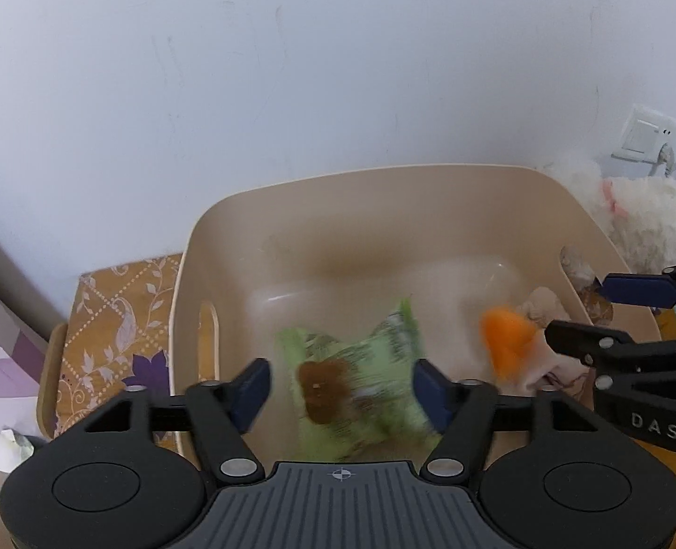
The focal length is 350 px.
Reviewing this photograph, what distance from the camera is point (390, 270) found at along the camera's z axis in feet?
1.006

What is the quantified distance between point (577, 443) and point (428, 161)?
0.933 feet

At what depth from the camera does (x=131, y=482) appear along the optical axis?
50mm

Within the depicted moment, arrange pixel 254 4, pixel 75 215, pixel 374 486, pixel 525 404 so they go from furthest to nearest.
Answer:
pixel 75 215
pixel 254 4
pixel 525 404
pixel 374 486

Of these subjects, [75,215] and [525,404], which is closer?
[525,404]

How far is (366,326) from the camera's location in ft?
0.929

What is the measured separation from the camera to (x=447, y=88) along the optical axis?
0.250 metres

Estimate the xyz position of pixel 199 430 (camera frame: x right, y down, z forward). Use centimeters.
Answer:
(-3.3, 3.6, 7.1)

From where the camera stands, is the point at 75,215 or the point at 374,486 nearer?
the point at 374,486

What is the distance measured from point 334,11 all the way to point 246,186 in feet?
0.552

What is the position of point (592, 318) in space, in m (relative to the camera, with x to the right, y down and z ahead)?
(0.262, 0.043, 0.289)

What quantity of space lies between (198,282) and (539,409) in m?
0.202

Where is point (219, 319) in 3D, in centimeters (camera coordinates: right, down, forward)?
(-8.6, 3.2, 24.4)

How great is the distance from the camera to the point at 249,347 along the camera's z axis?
27.5 cm

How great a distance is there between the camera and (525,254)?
285 millimetres

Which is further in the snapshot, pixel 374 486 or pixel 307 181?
pixel 307 181

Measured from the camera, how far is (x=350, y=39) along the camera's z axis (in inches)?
8.26

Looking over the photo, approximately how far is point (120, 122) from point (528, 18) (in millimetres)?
342

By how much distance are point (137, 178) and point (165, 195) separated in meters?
0.033

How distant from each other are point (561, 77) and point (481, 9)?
11.5 centimetres

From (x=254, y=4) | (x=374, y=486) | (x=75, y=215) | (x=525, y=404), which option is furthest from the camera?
(x=75, y=215)

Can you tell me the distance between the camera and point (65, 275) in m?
0.324

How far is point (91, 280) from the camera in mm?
328
